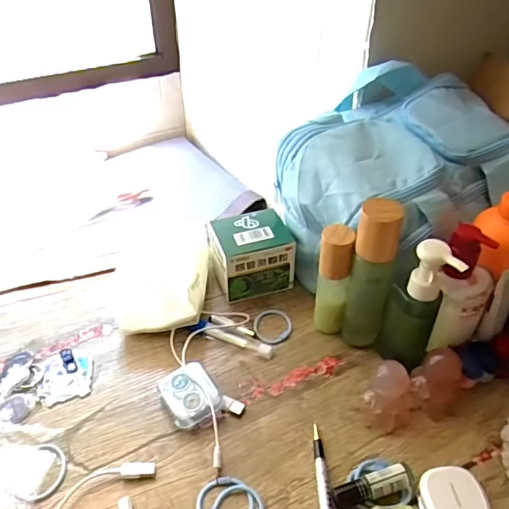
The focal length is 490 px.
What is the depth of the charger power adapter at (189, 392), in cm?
49.3
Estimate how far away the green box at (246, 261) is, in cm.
61.6
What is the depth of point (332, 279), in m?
0.52
